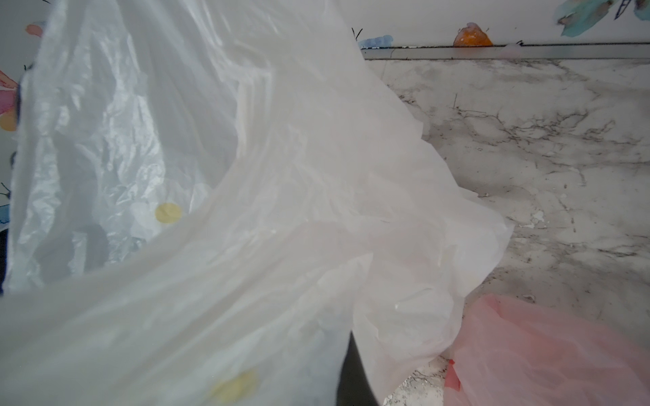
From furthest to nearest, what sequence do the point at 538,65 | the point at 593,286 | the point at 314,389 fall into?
the point at 538,65 > the point at 593,286 > the point at 314,389

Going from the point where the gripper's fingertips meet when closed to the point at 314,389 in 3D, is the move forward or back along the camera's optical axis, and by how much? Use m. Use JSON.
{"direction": "back", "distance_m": 0.035}

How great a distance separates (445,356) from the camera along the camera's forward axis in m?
0.277

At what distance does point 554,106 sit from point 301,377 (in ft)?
1.383

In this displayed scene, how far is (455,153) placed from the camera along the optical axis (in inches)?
13.02

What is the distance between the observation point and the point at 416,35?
39.4cm

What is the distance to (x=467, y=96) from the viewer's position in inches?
13.57

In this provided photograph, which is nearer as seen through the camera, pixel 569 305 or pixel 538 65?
pixel 569 305

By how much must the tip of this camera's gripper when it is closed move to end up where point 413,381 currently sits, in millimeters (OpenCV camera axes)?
(107, 158, 188)

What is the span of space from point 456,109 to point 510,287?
9.45 inches

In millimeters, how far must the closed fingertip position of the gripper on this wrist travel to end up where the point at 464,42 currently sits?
469

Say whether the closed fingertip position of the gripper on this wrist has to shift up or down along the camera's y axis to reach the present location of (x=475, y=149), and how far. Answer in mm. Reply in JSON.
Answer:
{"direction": "up", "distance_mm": 120}

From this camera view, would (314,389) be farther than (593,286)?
No

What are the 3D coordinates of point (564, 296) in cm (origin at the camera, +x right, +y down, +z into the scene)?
(26.9, 10.0, 25.6)

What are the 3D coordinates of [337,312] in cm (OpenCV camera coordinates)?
(0.4, 4.2, 9.1)

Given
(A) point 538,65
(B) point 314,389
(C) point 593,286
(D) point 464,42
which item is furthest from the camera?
(D) point 464,42

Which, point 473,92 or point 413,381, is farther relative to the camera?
point 473,92

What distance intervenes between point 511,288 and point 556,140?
18.8cm

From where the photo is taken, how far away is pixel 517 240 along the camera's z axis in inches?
11.11

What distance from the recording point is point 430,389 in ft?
0.907

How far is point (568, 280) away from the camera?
258 mm

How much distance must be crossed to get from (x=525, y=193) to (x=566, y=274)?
0.095 meters

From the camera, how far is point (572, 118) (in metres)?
0.293

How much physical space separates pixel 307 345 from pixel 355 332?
0.032 metres

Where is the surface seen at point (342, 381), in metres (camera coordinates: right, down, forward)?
(0.004, 0.046, 0.063)

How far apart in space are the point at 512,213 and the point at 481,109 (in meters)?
0.148

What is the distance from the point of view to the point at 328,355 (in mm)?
72
